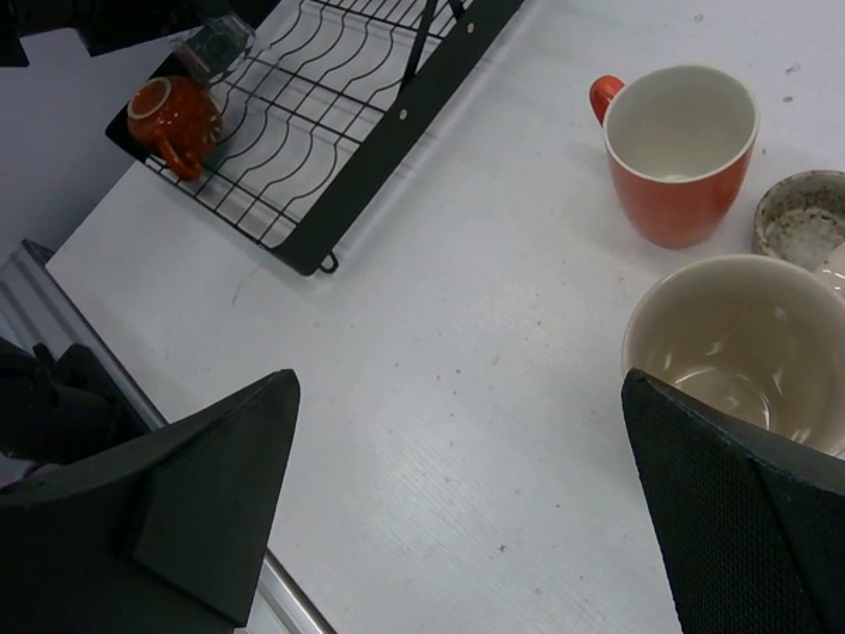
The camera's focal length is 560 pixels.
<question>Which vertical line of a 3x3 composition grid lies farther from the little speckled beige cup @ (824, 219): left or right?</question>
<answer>Left</answer>
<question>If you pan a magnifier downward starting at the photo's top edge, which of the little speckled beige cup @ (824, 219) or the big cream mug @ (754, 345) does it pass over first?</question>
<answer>The little speckled beige cup</answer>
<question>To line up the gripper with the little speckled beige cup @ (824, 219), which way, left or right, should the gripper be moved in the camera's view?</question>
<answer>Right</answer>
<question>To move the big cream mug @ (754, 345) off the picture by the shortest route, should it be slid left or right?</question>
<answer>Right</answer>
